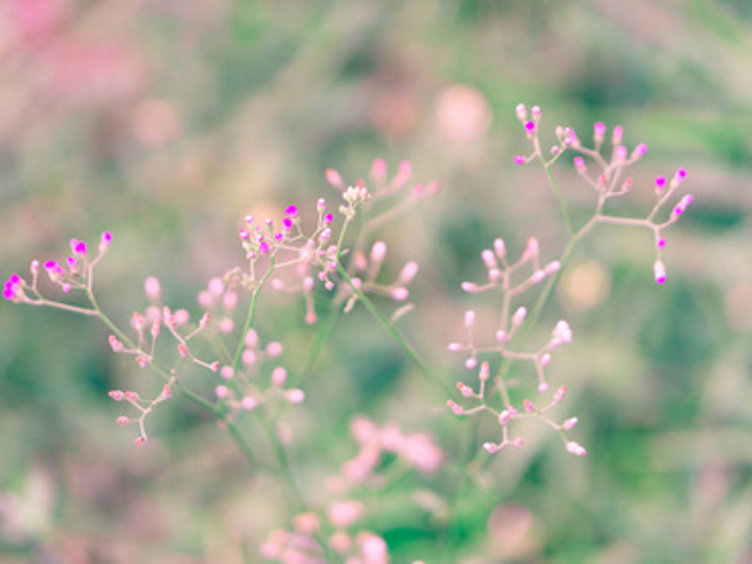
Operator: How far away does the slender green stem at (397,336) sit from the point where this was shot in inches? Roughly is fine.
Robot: Somewhere near 10 inches.
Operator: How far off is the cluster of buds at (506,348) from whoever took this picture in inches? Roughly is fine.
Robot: 14 inches from the camera.
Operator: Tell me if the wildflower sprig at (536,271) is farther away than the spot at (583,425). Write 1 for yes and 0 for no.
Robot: 0
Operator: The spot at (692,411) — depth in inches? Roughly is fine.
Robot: About 15 inches.
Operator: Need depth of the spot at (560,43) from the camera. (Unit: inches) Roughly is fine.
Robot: Approximately 17 inches.
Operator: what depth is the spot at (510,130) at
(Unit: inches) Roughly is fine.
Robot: I'd say 16 inches.
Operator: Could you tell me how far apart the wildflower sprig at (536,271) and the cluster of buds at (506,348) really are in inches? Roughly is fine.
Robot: About 3 inches, straight-line.
